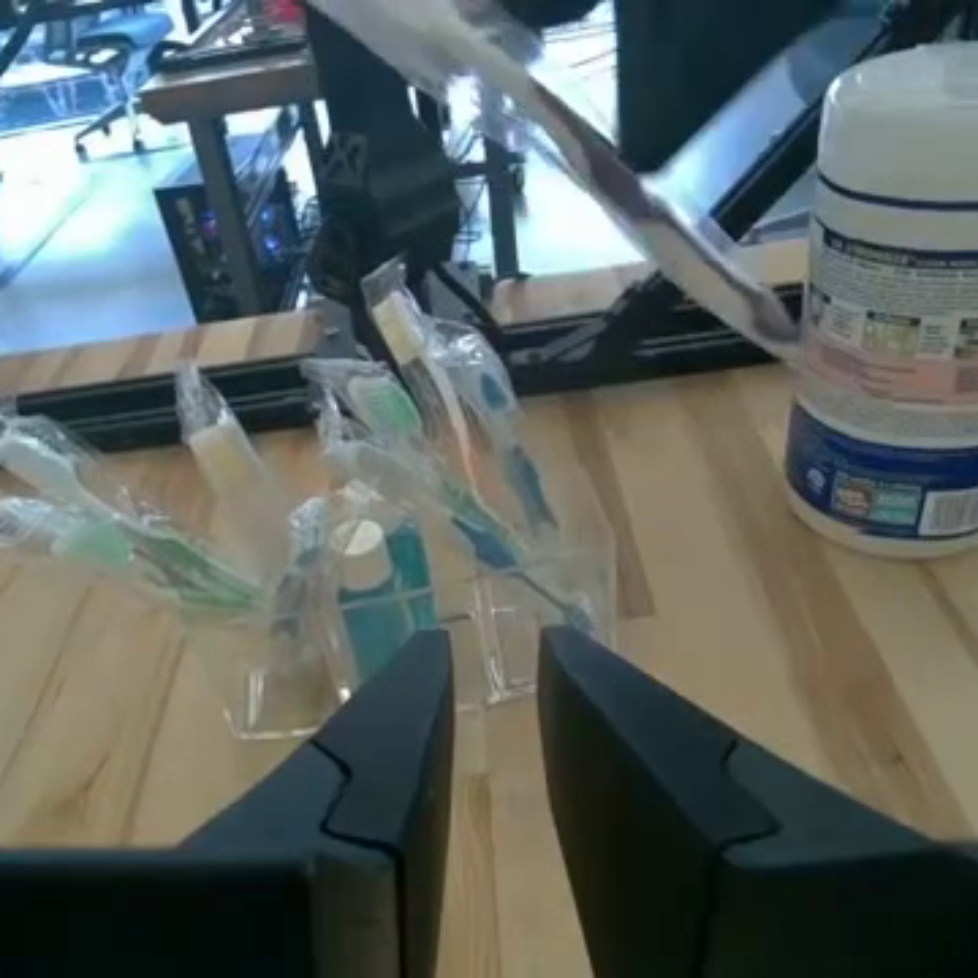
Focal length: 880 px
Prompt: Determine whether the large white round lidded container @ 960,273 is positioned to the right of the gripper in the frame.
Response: yes

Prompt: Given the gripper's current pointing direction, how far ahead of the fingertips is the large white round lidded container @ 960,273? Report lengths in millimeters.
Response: 251

